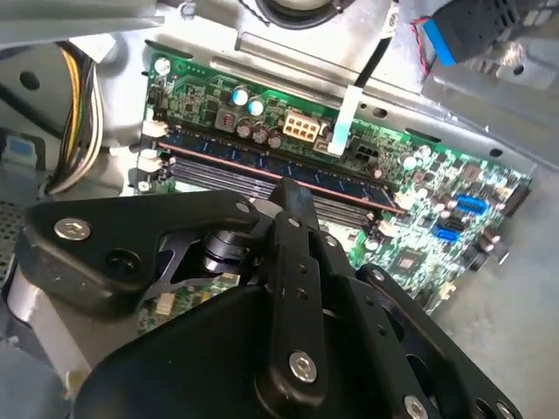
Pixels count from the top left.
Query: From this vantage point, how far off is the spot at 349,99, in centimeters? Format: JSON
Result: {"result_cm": 17.8}
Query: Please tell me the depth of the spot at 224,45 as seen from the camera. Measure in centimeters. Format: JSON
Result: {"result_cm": 18.0}
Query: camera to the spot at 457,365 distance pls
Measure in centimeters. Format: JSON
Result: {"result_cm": 8.5}
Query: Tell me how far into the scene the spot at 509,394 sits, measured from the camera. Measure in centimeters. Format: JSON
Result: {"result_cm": 20.6}
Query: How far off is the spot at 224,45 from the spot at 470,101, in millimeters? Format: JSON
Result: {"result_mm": 124}
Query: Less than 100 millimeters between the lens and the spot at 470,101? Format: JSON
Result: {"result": false}
